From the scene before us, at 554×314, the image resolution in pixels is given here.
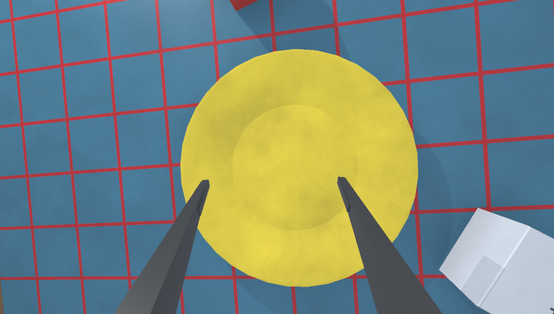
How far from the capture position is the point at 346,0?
23.2cm

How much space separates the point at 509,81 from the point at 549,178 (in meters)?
0.087

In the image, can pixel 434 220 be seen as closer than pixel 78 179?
Yes

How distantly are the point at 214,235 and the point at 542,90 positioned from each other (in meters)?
0.307

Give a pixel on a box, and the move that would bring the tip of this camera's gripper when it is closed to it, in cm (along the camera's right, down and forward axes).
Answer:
(503, 265), offset (15.3, 6.0, 3.7)

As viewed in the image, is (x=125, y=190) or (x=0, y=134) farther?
(x=0, y=134)

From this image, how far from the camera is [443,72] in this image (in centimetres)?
22.2

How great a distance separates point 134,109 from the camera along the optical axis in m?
0.266

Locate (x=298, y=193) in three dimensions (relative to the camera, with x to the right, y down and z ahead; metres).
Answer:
(0.020, 0.034, 0.240)

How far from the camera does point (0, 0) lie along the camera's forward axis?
28.6 centimetres

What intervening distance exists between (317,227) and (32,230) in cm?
32.0

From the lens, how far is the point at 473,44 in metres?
0.218

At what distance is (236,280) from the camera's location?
25.5cm

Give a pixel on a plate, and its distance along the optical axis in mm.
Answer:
[294, 163], 239 mm

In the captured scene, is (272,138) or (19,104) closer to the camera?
(272,138)

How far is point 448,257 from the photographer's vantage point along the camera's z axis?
22.3cm

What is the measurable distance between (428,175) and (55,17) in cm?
41.3

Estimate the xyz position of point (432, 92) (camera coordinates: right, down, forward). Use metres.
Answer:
(0.136, -0.056, 0.224)

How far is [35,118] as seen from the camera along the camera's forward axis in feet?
0.932
